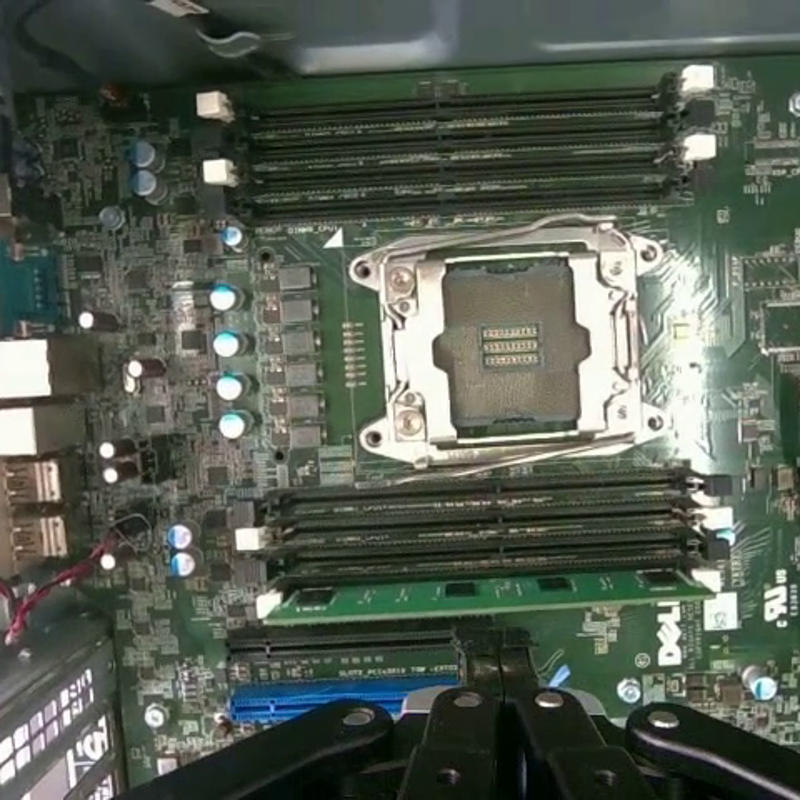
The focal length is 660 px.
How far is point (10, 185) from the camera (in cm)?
19.3
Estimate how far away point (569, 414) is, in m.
0.219
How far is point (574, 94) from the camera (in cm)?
21.2
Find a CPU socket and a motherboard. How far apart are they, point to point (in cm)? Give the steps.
CPU socket: pixel (514, 325), depth ~ 21.7 cm
Motherboard: pixel (450, 350), depth ~ 21.7 cm
Gap in the image plane ~ 2.2 cm
Depth gap = 21.7 - 21.7 = 0.0 cm
Total distance = sqrt(gap in the image plane**2 + depth gap**2) = sqrt(2.2**2 + 0.0**2) = 2.2 cm
